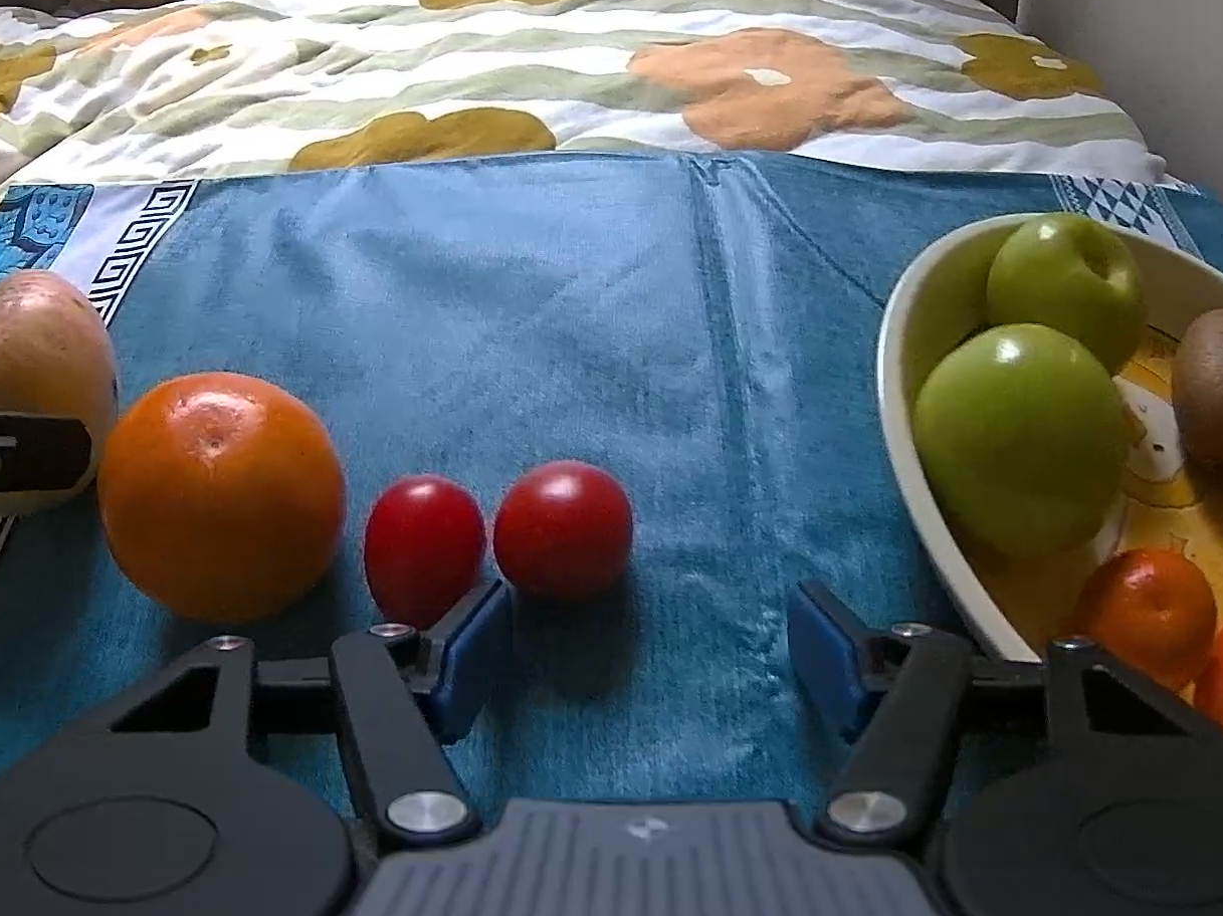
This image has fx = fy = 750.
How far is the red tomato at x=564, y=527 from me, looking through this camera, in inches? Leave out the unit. 6.4
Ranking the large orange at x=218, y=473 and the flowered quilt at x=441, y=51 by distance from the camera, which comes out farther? flowered quilt
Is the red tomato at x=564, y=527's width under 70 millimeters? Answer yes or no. Yes.
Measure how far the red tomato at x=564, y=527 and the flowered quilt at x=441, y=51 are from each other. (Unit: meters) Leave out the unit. 0.813
